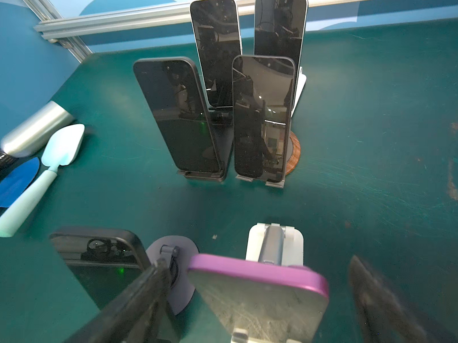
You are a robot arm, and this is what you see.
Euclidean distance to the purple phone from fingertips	22 mm
